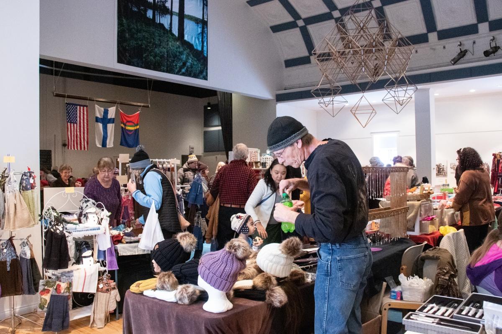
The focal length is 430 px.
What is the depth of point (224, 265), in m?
2.137
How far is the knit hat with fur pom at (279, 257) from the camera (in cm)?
247.3
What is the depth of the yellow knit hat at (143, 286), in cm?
242.2
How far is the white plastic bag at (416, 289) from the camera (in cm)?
306.8
